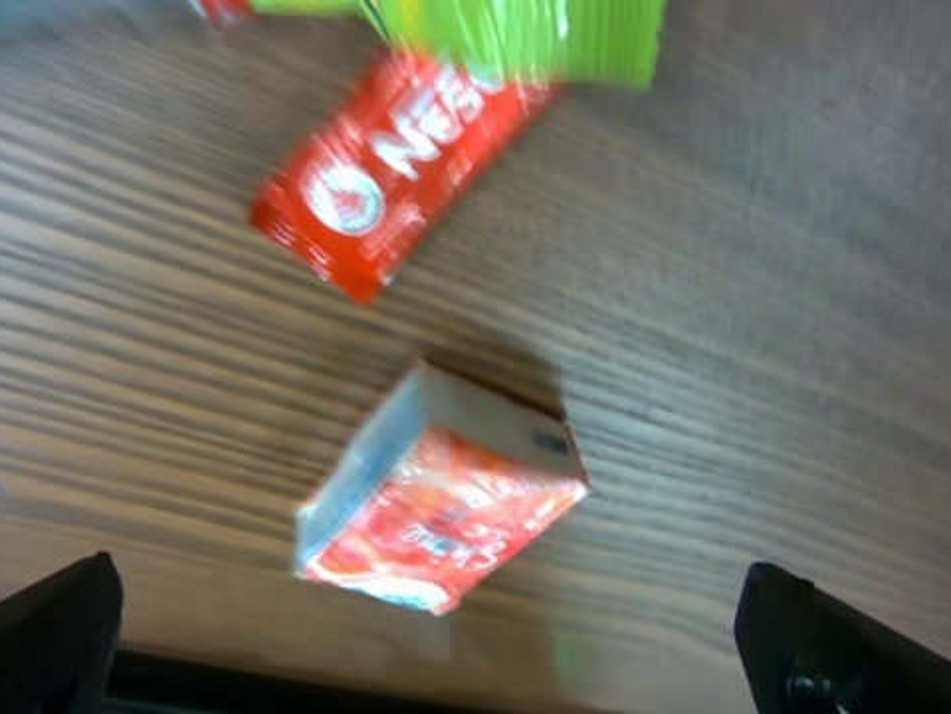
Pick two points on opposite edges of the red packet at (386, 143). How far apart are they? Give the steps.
Actual size ≈ 2.7 cm
Endpoints: (346, 107), (451, 200)
Apparent size = √((451 - 346)² + (200 - 107)²) = 140 px
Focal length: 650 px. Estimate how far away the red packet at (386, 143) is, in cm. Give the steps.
Distance = focal length · actual size / apparent size = 650 · 2.7 / 140 = 12.5 cm
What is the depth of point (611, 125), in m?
0.130
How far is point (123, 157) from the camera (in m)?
0.133
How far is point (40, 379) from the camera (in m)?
0.172
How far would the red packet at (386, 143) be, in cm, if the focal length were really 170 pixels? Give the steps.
Distance = focal length · actual size / apparent size = 170 · 2.7 / 140 = 3.3 cm
